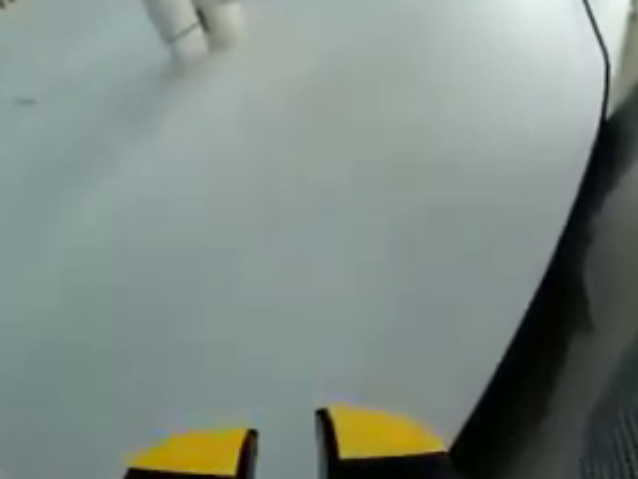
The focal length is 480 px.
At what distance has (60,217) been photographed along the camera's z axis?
355mm

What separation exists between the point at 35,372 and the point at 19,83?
0.462m

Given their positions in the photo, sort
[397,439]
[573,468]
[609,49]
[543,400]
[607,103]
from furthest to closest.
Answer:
[609,49] > [607,103] > [543,400] > [573,468] > [397,439]

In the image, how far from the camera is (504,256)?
0.263m

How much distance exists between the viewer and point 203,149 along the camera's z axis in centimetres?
36.9

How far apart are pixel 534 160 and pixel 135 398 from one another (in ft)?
0.949

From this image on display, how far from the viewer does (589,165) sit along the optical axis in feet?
0.951

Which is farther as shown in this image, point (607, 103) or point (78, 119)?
point (78, 119)

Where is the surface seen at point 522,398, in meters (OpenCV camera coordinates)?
(0.101, 0.080, 0.217)

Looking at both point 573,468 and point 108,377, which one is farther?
point 108,377

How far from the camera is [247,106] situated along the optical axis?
0.392 metres

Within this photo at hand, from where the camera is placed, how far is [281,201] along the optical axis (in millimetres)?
320

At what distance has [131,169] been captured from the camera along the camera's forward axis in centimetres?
37.3

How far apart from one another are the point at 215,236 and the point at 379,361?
0.138 meters

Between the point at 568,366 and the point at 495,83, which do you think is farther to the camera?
the point at 495,83

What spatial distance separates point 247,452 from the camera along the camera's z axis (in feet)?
0.312

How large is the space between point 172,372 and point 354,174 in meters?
0.172

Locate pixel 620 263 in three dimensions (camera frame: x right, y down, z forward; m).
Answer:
(0.168, 0.017, 0.232)

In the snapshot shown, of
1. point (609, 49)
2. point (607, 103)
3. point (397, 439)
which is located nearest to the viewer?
point (397, 439)

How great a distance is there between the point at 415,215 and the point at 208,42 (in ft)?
1.008

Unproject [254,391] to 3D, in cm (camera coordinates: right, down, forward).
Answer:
(-3.3, 8.0, 24.5)

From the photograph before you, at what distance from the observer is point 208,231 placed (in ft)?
1.040

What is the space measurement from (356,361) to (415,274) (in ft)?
0.196
